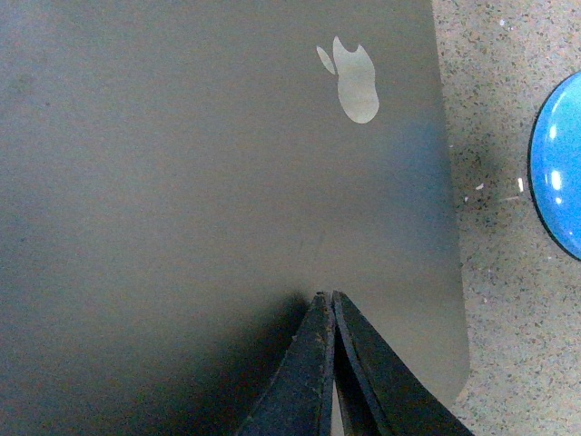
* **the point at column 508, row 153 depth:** 23.2 centimetres
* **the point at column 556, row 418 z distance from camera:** 23.8 centimetres
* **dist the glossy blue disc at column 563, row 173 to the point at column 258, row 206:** 22.1 centimetres
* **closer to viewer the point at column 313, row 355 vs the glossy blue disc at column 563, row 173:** The point at column 313, row 355
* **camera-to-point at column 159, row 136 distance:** 7.8 centimetres
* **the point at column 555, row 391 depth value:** 23.8 centimetres
